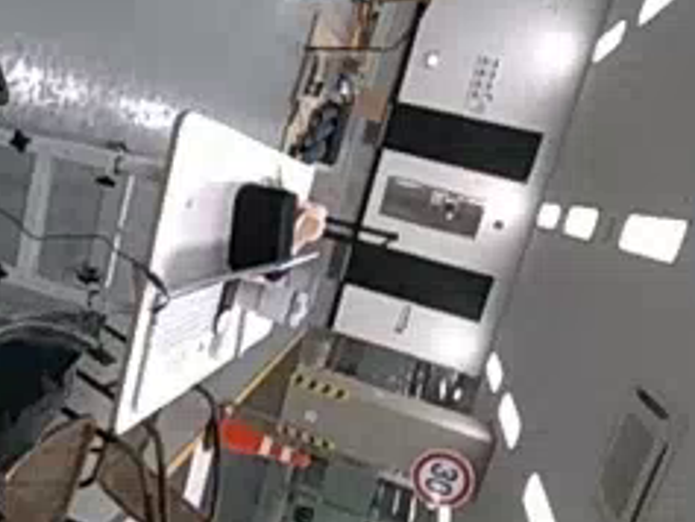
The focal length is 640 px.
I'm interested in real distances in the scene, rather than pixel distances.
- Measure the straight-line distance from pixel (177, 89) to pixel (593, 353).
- Around 170.3 in, point to point.
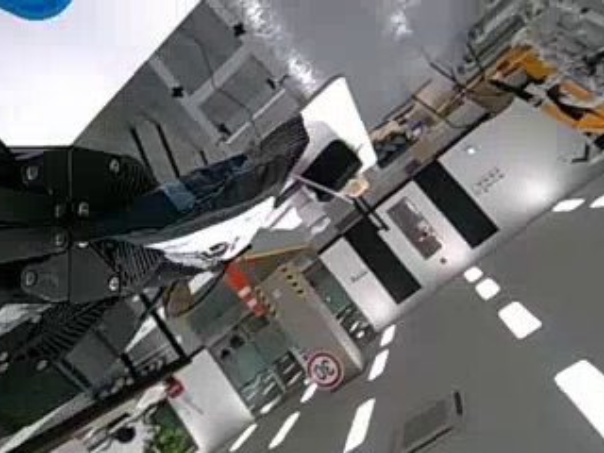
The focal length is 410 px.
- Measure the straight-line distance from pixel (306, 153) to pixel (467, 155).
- Around 364.1 in, point to point.
